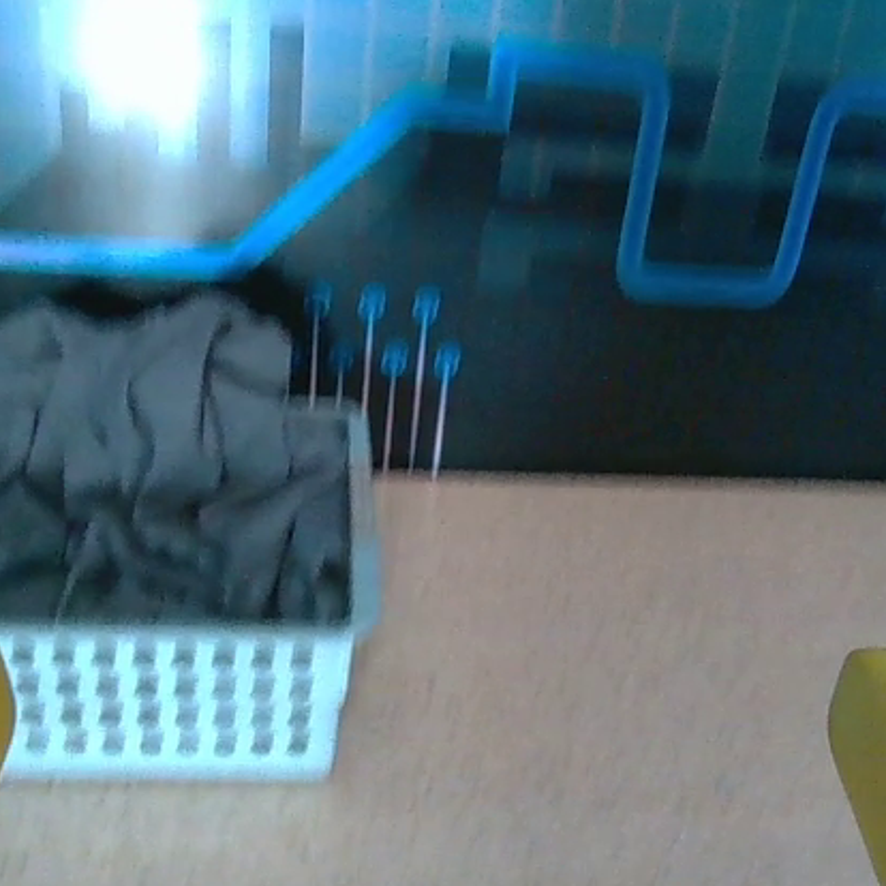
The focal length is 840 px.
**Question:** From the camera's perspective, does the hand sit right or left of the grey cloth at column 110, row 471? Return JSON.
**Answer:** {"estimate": "right"}

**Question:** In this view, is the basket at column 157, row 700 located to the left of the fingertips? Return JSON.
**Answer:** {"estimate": true}

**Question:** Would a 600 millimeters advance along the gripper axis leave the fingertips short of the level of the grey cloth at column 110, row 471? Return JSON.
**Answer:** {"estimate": false}

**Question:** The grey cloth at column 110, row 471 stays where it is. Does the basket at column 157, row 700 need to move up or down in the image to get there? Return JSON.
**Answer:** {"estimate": "up"}

